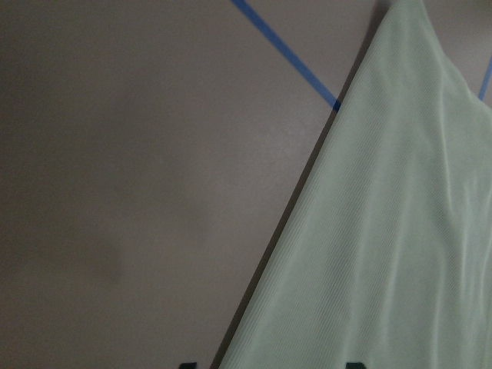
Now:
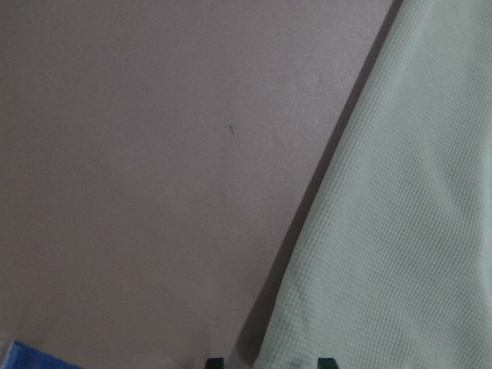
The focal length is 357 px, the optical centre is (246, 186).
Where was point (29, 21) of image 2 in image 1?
out of view
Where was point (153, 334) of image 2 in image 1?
out of view
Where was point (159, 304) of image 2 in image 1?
out of view
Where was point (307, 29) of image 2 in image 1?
[162, 334]
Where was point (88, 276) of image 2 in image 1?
out of view
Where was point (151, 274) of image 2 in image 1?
out of view
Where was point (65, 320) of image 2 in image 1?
out of view
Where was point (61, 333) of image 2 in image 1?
out of view
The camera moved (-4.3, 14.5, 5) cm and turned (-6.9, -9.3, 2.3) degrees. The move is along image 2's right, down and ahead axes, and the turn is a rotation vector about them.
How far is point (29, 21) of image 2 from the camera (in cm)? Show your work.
In image 1: out of view, so can't triangulate
Estimated depth ≈ 13.7 cm
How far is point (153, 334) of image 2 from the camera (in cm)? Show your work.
In image 1: out of view, so can't triangulate
Estimated depth ≈ 15.4 cm
